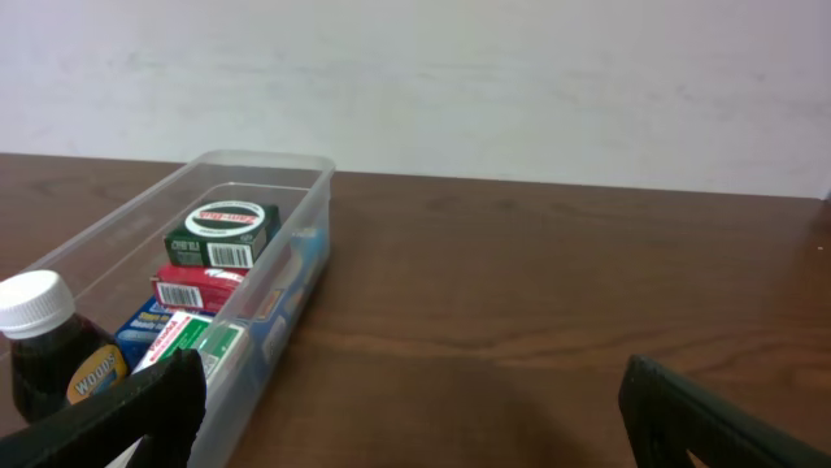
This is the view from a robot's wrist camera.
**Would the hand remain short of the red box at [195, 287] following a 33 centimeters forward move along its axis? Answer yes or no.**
no

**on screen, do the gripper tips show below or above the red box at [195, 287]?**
below

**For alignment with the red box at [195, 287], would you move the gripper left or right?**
left

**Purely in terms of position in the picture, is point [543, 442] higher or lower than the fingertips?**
lower

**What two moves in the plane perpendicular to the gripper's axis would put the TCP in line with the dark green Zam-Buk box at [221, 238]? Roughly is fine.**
left 13 centimeters, then down 5 centimeters

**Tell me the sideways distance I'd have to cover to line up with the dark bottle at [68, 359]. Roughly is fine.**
left 17 centimeters

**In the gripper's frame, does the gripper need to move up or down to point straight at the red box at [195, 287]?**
down

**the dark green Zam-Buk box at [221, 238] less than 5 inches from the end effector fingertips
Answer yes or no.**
no

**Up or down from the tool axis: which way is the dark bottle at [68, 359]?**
down

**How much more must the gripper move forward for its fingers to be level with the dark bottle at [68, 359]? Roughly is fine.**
9 centimeters

